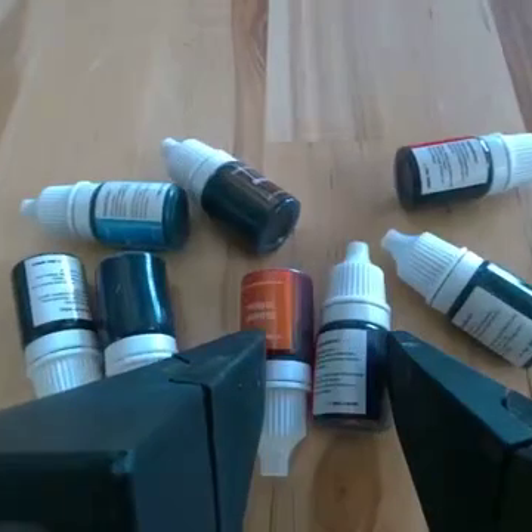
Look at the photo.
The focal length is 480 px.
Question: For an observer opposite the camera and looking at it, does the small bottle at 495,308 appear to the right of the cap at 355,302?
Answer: no

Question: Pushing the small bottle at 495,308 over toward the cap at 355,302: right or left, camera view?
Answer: left

